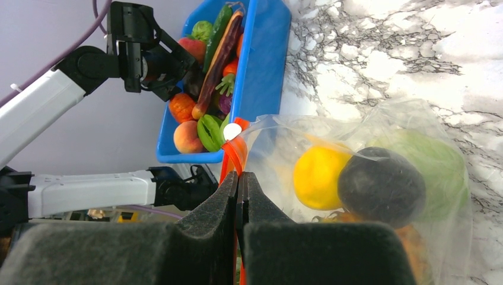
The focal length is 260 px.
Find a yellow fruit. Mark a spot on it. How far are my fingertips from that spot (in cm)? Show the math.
Where the fingertips would meet: at (241, 176), depth ≈ 14.9 cm
Yellow fruit: at (320, 164), depth ≈ 24.5 cm
Forward = object depth - fingertip depth = 24.5 - 14.9 = 9.6 cm
Right of the fingertips ≈ 7.1 cm
Down from the fingertips ≈ 0.1 cm
Straight-line distance = sqrt(forward^2 + right^2 + down^2) = sqrt(9.6^2 + 7.1^2 + 0.1^2) = 11.9 cm
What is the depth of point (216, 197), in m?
0.101
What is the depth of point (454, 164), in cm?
26.7
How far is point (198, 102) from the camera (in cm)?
55.6
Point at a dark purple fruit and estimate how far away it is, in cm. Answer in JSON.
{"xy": [381, 187], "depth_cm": 19.8}
